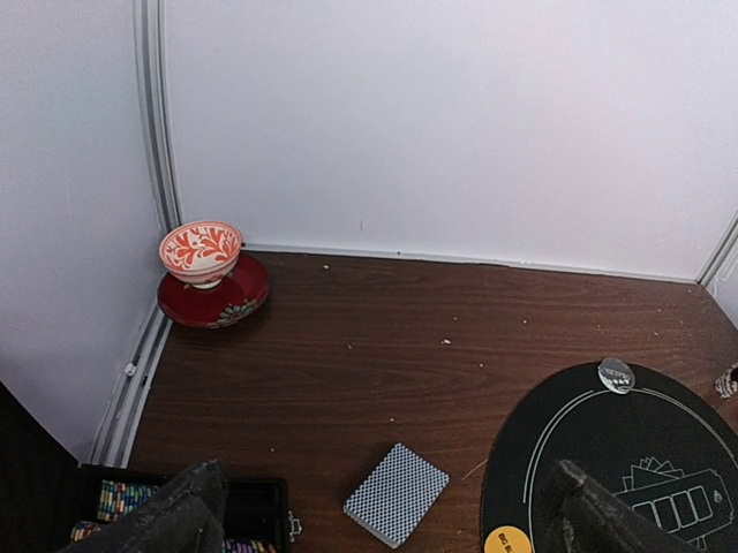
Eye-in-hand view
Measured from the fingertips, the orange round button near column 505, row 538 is 30.2 cm away.
